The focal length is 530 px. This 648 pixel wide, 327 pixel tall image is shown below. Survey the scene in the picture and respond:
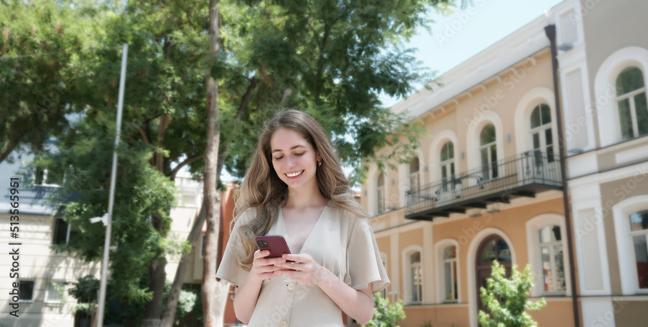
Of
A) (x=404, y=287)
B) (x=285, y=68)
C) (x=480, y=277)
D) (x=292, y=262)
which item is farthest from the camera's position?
(x=404, y=287)

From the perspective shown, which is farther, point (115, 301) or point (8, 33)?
point (115, 301)

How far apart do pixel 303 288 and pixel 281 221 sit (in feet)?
1.21

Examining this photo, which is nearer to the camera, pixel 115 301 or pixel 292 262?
pixel 292 262

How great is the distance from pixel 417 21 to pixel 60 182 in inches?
359

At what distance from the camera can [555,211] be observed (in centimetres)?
1352

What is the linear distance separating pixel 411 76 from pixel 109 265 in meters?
8.47

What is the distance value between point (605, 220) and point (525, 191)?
2.15 meters

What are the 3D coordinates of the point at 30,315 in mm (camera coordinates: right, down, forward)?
(-11070, 5749, 19969)

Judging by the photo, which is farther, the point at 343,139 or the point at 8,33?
the point at 8,33

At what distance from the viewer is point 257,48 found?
10359 millimetres

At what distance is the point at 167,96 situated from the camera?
1427cm

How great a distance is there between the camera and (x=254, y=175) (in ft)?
8.73

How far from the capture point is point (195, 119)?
1625 cm

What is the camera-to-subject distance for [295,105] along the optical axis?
35.7 feet

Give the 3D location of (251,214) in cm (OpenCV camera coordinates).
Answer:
(-35, 24, 252)

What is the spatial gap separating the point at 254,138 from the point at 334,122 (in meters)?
1.71

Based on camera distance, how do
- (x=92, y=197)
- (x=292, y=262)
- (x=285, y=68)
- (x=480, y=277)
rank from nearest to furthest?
(x=292, y=262), (x=285, y=68), (x=92, y=197), (x=480, y=277)

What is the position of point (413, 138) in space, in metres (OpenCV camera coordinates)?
(1.91, -0.54, 11.25)

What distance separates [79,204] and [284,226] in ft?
39.8

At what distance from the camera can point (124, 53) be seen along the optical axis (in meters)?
13.0

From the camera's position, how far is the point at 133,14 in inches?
600

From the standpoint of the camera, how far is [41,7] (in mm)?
14477
